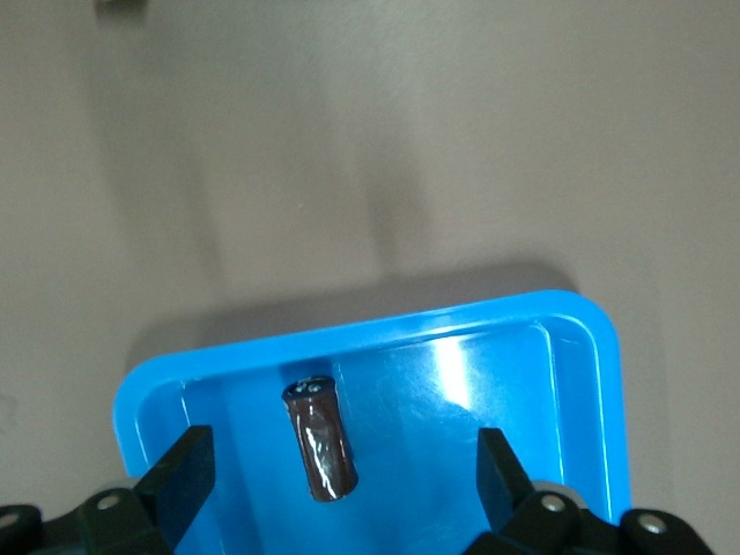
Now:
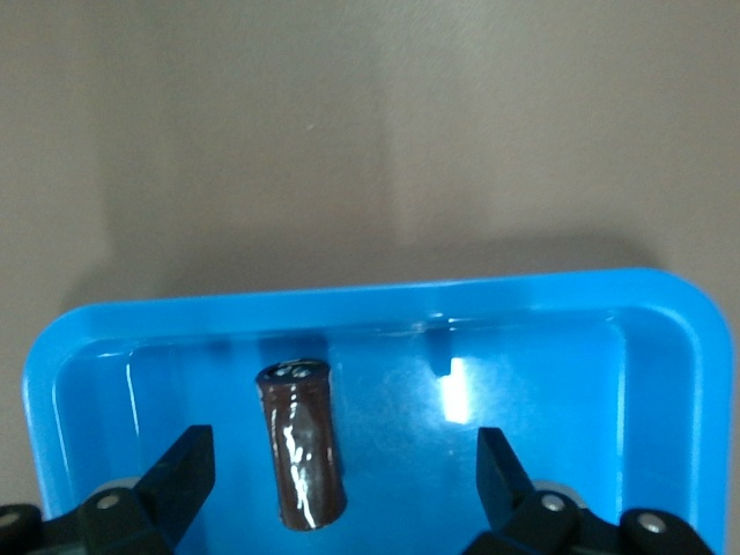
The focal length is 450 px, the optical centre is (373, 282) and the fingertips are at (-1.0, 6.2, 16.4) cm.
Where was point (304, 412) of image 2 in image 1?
[320, 416]
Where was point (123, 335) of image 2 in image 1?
[178, 377]
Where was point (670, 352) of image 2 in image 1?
[577, 345]
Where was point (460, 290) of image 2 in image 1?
[424, 318]
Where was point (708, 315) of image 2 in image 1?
[599, 318]
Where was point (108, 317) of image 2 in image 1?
[165, 365]
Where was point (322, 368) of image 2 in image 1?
[329, 382]
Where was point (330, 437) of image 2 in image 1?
[340, 432]
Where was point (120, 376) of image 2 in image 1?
[178, 406]
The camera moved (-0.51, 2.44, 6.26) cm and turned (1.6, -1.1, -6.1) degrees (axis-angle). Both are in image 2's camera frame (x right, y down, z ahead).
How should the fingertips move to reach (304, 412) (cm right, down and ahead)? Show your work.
Same point in image 1: (320, 416)
Lens distortion: small, but the shift is too small to rely on once the turn is undone
Depth by eye: about 17.0 cm
Right of the camera = (x - centre x) * depth / focal length = (304 - 373) * 17.0 / 450 = -2.6 cm
Down from the camera = (y - centre y) * depth / focal length = (412 - 282) * 17.0 / 450 = 4.9 cm
Offset = (right, down, depth) - fingertips = (-2.6, 4.9, 17.0) - (-1.0, 6.2, 16.4) = (-1.6, -1.3, 0.6) cm
Between the fingers? maybe
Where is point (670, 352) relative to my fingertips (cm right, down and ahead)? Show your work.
Same point in image 1: (577, 345)
Lens distortion: small
With the camera's turn undone = (577, 345) rotated by (-1.6, 1.1, 6.1) degrees = (580, 381)
Disparity in x = 580 - 670 = -90 px
Pixels from centre = 580 - 373 = 207 px
Depth = (focal length * move right - pixels from centre * move ahead) / disparity = (450 * (-0.51) - 207 * 6.26) / (-90) = (-229.5 - 1295.82) / (-90) = -1525.32 / (-90) = 16.9 cm
Right of the camera = (x - centre x) * depth / focal length = (670 - 373) * 16.9 / 450 = 11.2 cm
Down from the camera = (y - centre y) * depth / focal length = (352 - 282) * 16.9 / 450 = 2.6 cm
Offset = (right, down, depth) - fingertips = (11.2, 2.6, 16.9) - (-1.0, 6.2, 16.4) = (12.2, -3.6, 0.5) cm
Between the fingers? no
